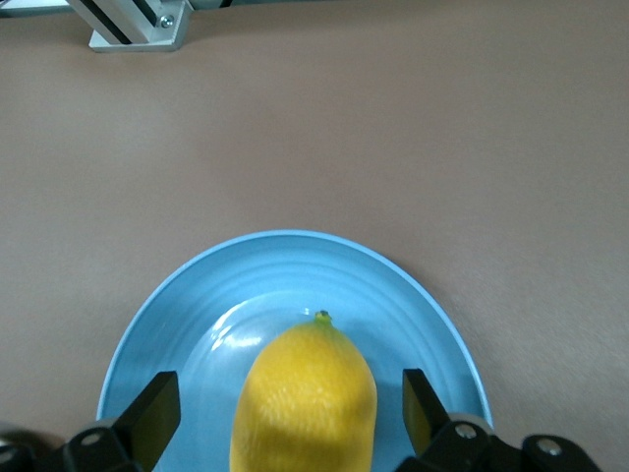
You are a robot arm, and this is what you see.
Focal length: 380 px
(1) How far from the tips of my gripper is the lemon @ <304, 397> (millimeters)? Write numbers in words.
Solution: nineteen millimetres
